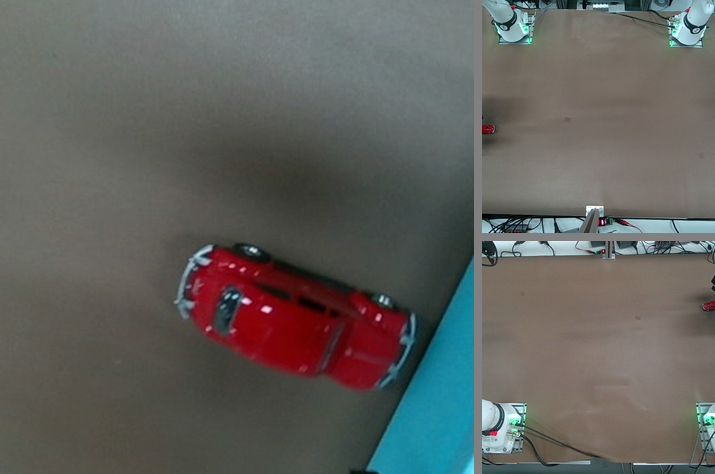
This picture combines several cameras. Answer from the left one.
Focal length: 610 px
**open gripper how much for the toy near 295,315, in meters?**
about 0.050 m

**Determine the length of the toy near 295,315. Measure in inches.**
about 4.6 in

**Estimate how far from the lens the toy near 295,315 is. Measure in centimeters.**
about 26.9 cm

